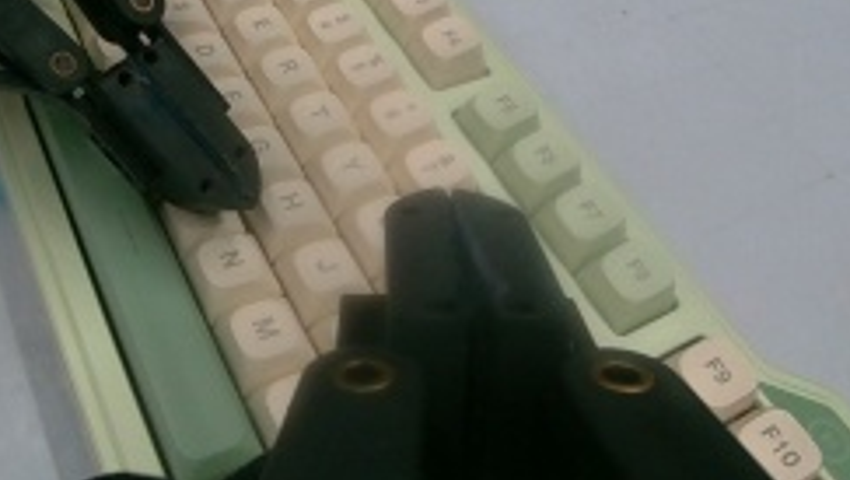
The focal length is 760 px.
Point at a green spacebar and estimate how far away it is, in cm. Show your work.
Location: (201, 425)
Edges: (107, 302), (181, 270)
Apparent span = √((181 - 107)² + (302 - 270)²) = 81 px
Physical span ≈ 1.7 cm
Distance from the camera = focal length × physical span / apparent span = 760 × 1.7 / 81 = 16.0 cm
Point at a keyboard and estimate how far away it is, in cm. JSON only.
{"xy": [386, 106], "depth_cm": 20.1}
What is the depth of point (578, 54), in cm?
28.7
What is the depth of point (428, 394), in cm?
8.1
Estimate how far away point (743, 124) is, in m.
0.280
